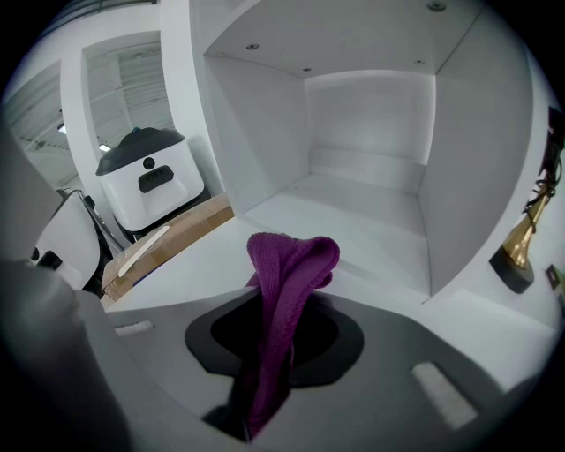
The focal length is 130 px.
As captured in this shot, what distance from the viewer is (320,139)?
0.944 ft

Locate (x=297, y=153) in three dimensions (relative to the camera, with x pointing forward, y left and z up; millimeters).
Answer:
(265, -36, 146)

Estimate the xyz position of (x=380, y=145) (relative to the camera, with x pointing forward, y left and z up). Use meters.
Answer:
(0.210, -0.202, 0.154)

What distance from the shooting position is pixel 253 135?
0.17 m

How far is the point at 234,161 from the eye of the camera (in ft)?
0.55

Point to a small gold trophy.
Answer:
(521, 243)

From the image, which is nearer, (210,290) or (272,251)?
(272,251)

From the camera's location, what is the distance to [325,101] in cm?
22.7

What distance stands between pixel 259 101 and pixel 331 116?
174 millimetres

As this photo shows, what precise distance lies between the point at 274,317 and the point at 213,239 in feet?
0.51

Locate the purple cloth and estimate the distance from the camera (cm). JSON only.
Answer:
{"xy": [291, 266], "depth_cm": 9.2}

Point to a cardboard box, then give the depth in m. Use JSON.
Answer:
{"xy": [172, 232], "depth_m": 0.372}

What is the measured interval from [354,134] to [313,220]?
22.1cm

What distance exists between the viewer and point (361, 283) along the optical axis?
111mm

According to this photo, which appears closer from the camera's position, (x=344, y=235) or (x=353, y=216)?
(x=344, y=235)

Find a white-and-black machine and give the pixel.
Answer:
(146, 177)

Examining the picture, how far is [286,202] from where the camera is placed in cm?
22.4

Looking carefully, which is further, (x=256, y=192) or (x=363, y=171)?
(x=363, y=171)

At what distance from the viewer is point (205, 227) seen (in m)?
0.42

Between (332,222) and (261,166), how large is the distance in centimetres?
13.9

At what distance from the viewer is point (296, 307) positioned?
71 millimetres
